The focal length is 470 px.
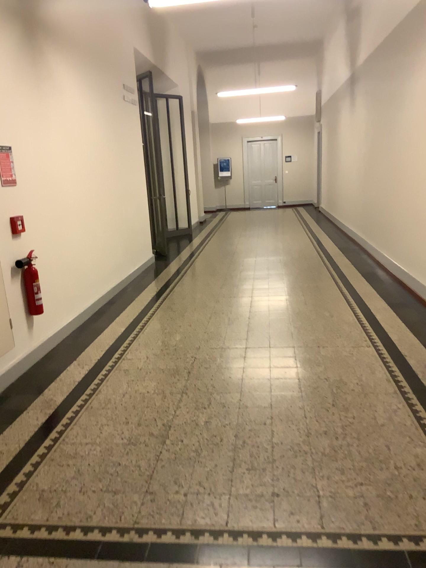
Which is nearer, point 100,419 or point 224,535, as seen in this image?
point 224,535

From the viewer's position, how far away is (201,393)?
317cm

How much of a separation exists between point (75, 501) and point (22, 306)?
6.69 feet

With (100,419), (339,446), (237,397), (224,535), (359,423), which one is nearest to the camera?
(224,535)

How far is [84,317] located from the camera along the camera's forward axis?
16.3 ft

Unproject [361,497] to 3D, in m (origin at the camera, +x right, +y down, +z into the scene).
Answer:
(0.67, 0.98, 2.11)

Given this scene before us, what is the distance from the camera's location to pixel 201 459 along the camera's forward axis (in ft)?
8.00

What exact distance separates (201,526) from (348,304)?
3.27 metres

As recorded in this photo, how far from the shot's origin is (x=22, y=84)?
386cm

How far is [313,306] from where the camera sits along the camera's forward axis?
4.82m

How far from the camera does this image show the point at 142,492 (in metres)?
2.21

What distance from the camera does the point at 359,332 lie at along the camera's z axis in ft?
13.4

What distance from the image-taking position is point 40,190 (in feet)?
13.6

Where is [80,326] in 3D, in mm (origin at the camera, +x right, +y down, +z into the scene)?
(-1327, 486, 4723)

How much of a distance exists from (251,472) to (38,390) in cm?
178

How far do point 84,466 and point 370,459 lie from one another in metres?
1.46

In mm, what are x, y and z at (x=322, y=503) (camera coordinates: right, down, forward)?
(487, 1002, 2086)

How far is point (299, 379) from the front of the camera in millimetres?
3287

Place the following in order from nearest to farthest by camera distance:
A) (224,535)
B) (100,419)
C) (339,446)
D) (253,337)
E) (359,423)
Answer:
(224,535) → (339,446) → (359,423) → (100,419) → (253,337)

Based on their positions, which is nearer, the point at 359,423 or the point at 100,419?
the point at 359,423

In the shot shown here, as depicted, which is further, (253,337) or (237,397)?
(253,337)

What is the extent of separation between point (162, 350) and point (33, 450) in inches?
58.5

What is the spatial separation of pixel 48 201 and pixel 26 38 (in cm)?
139
